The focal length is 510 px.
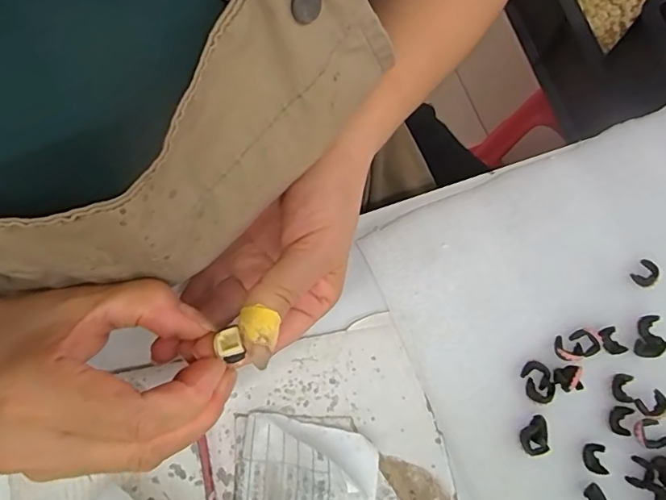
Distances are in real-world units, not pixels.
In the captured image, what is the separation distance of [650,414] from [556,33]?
0.485 m

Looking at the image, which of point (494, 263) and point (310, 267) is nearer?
point (310, 267)

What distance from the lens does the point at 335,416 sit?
0.286m

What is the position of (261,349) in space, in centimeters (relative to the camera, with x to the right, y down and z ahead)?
(-3.0, 4.2, 21.4)

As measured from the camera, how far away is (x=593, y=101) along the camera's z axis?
57.8 centimetres

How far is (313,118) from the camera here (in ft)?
0.697

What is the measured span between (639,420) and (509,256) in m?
0.114

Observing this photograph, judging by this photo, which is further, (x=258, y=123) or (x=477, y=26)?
(x=477, y=26)

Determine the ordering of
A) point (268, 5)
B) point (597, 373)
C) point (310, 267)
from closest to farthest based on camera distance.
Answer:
1. point (268, 5)
2. point (310, 267)
3. point (597, 373)

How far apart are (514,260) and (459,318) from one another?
0.160ft

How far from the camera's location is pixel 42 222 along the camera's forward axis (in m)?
0.157

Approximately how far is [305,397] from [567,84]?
53.3 centimetres

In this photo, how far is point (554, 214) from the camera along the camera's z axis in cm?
31.2

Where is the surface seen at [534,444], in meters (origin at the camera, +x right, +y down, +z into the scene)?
(0.110, 0.107, 0.278)

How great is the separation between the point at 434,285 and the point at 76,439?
0.198 metres

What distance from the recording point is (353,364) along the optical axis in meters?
0.293

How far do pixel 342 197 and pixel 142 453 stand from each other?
131 mm

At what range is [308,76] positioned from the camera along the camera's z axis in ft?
0.665

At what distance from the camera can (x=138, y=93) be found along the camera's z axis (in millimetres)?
185

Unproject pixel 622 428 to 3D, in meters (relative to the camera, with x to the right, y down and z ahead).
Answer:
(0.161, 0.099, 0.282)

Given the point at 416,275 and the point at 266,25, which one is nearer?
the point at 266,25

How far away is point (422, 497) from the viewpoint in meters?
0.276

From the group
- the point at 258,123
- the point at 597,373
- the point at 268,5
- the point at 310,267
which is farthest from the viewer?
the point at 597,373
